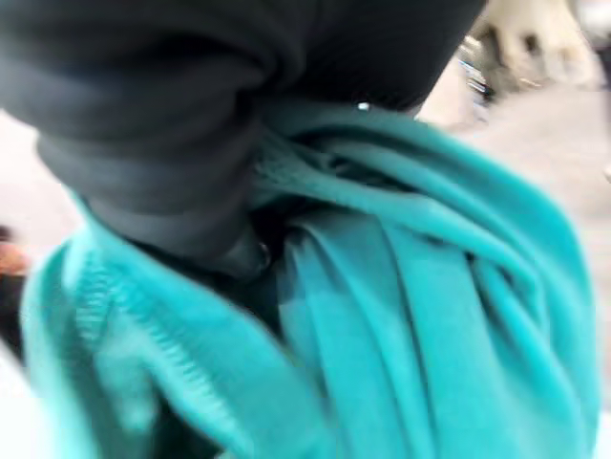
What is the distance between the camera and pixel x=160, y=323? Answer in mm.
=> 76 millimeters
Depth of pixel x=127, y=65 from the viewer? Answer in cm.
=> 4.8 centimeters
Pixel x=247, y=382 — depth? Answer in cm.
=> 7.4 centimeters
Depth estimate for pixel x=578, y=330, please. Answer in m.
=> 0.094 meters
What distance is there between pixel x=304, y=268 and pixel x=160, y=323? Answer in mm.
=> 39 millimeters
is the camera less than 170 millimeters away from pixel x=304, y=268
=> yes
